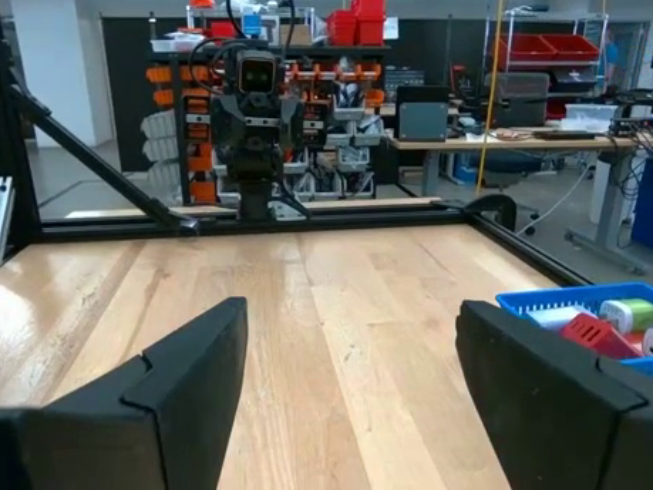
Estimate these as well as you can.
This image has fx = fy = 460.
Figure out whether the red plug block lies left or right of the hand.
Right
What is the up/down distance the TCP must travel in the tool frame to align with the red plug block?
Down 13.7 cm
Does the TCP fall short of the red plug block after 40 cm along its heading?
Nope
